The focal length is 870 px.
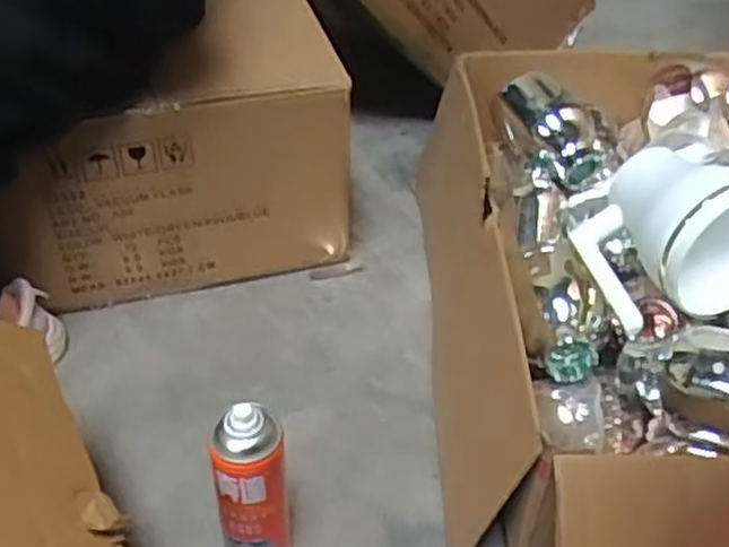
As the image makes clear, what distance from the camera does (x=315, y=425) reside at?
952 millimetres

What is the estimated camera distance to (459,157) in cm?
109.3

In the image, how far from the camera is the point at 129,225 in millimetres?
1016

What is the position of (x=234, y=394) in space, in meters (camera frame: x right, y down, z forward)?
(-0.150, 0.140, 0.998)

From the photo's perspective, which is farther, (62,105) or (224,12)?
(224,12)

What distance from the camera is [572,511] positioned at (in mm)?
675

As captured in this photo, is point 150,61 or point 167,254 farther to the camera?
point 167,254

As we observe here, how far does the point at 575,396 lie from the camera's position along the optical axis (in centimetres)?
84.3

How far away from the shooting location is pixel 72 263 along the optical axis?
1.021 metres

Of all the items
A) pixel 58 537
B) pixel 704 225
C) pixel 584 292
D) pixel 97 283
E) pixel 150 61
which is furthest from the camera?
pixel 97 283

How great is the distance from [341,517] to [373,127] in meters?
0.643

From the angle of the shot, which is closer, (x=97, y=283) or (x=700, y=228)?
(x=700, y=228)

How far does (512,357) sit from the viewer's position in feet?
3.402

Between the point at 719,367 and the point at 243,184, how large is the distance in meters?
0.559

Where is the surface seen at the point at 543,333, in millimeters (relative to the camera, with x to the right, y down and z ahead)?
(175, 59, 844)

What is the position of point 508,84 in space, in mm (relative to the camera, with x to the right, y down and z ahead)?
(182, -239, 1092)

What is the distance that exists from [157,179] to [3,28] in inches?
9.21

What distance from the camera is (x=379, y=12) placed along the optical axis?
113.7 cm

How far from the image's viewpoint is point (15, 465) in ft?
2.083

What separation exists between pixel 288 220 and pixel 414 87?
0.350 m

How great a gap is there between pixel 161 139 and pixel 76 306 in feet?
0.821

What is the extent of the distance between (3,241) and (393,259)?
46.9cm

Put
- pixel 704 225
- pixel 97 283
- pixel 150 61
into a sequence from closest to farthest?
pixel 704 225 → pixel 150 61 → pixel 97 283
